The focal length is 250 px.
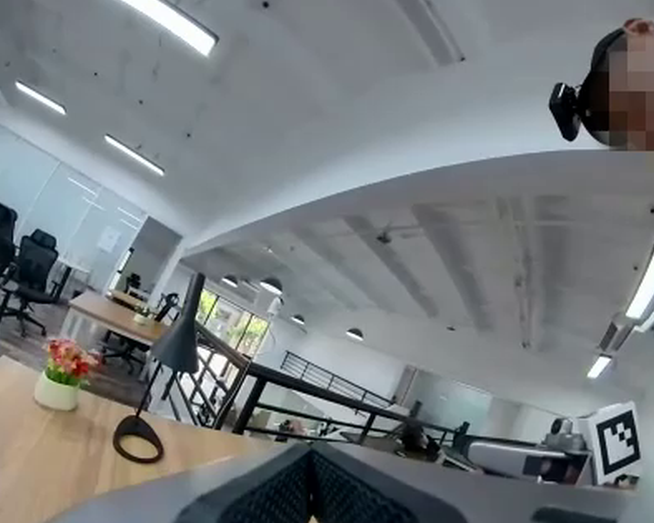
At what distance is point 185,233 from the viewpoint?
497.2cm

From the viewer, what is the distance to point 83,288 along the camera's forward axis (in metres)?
3.544

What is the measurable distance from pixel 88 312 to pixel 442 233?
3951mm

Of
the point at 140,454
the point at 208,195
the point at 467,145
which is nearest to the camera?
the point at 140,454

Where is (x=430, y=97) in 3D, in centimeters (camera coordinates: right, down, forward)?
(74.4, -120.1, 167.1)

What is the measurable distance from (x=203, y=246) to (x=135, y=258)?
184.6 centimetres

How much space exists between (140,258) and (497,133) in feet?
19.054

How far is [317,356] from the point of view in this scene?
250.81 inches

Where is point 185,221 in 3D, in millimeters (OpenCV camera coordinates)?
(-2986, -948, 4943)

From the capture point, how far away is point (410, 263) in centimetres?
446.2

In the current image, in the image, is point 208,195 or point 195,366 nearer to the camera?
point 195,366

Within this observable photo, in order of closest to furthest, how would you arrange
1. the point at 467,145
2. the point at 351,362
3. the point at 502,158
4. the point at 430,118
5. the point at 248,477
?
the point at 248,477, the point at 502,158, the point at 467,145, the point at 430,118, the point at 351,362

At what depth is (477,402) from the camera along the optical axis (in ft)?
15.638

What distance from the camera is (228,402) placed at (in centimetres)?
120.3

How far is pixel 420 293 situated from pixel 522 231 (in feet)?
9.172

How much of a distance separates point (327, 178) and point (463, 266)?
289.8 cm

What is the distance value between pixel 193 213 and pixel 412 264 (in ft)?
15.069

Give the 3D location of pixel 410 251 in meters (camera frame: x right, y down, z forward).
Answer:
(1.393, -0.189, 4.165)

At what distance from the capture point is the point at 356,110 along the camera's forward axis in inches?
98.98

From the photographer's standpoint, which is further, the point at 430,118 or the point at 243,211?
the point at 243,211

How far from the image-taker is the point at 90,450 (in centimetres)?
31.9

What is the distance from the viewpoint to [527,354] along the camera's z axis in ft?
15.054
